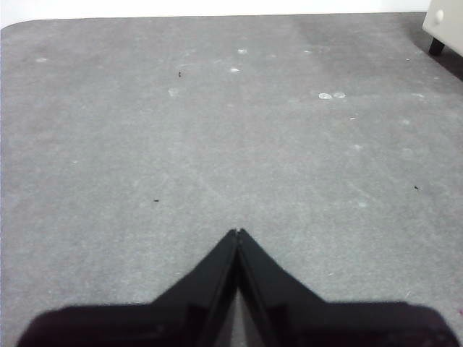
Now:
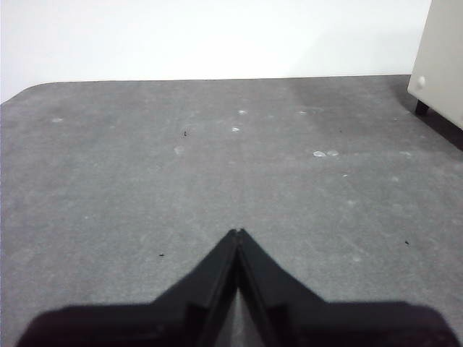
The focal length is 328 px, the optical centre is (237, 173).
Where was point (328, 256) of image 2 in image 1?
[332, 202]
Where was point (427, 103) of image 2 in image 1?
[444, 40]
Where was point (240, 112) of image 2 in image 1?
[239, 51]
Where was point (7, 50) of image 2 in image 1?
out of view
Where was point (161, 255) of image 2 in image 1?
[156, 200]
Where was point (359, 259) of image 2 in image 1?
[365, 204]
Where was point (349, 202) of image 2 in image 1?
[356, 146]
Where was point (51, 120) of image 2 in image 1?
[35, 60]
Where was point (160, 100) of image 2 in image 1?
[152, 38]
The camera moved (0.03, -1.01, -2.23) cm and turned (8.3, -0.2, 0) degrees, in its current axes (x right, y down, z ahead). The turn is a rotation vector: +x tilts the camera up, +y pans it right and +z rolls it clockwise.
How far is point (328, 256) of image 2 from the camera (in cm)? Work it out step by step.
Match in image 1: (332, 202)
Lens distortion: small
Corrected for the turn = (332, 202) rotated by (-8.3, 0.2, 0) degrees = (336, 251)
Shift in x = 336 - 328 = 8 px, too small to triangulate
Depth ≈ 28.6 cm
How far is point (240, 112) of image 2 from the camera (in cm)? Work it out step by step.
Match in image 1: (239, 51)
Lens distortion: small
Corrected for the turn = (239, 51) rotated by (-8.3, 0.2, 0) degrees = (240, 103)
Shift in y = 103 - 112 = -9 px, too small to triangulate
Depth ≈ 56.2 cm
